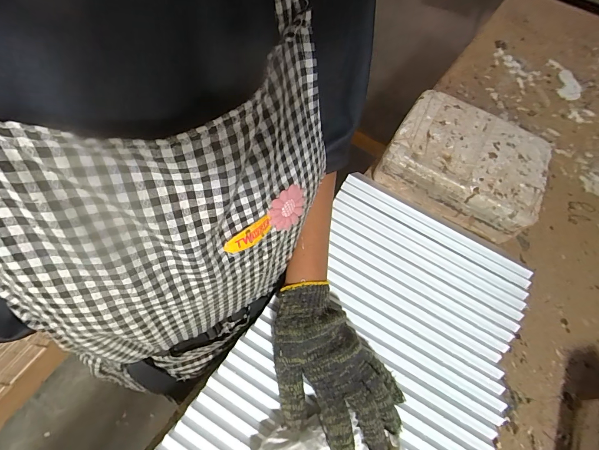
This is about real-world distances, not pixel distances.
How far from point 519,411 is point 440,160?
0.362 meters

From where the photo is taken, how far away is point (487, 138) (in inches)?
19.97

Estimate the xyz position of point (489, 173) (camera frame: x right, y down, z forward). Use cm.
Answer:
(27.4, -7.3, 47.4)

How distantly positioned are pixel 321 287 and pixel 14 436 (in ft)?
4.090

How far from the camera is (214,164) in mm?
176

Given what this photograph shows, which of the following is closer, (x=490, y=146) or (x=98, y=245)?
(x=98, y=245)

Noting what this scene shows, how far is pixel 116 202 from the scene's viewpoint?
0.564 feet

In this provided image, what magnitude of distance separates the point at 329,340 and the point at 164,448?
0.194m

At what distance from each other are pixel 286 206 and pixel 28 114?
0.159 m

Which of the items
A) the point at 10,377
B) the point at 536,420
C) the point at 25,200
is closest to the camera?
the point at 25,200

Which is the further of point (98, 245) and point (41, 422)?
point (41, 422)

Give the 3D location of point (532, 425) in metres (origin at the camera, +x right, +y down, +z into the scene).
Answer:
(0.309, 0.265, 0.436)

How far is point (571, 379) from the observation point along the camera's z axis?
18.12 inches

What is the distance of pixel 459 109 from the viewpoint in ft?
1.756

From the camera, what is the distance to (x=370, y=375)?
0.341 meters

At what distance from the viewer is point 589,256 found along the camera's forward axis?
0.485m

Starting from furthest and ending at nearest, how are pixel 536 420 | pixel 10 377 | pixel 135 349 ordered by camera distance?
1. pixel 10 377
2. pixel 536 420
3. pixel 135 349

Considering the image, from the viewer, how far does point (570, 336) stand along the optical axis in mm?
474

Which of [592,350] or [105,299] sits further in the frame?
[592,350]

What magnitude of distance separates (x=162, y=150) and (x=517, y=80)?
2.496 ft

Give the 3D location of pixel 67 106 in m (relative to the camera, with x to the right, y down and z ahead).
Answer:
(-0.098, -0.050, 0.140)

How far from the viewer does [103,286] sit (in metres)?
0.200

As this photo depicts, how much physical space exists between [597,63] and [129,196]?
0.798 meters
